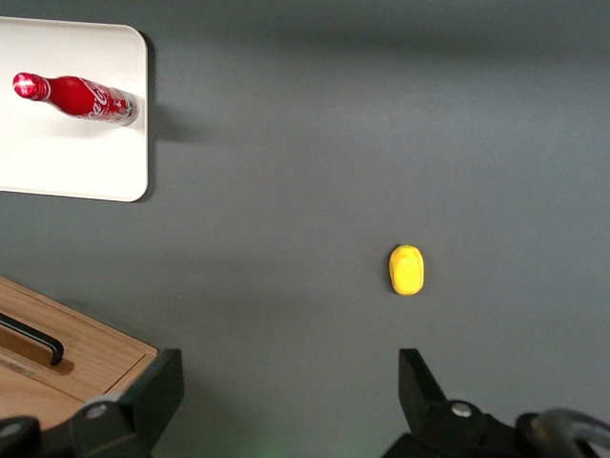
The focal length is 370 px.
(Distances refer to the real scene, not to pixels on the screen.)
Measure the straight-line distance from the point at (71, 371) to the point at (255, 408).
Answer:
12 inches
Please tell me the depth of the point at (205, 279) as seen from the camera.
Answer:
25 inches
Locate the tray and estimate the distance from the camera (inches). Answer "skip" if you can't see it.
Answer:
(68, 157), 23 inches
